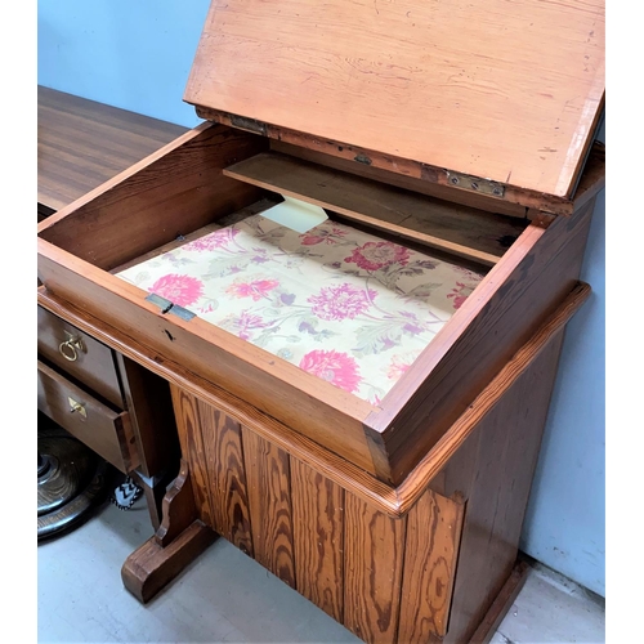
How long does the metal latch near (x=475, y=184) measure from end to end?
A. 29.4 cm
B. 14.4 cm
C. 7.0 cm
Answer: C
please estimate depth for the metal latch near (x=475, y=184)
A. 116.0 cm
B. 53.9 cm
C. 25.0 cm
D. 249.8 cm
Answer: A
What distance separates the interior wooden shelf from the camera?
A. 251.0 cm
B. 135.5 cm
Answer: B
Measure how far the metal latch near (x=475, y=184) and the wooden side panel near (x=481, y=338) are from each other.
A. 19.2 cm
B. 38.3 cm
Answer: A
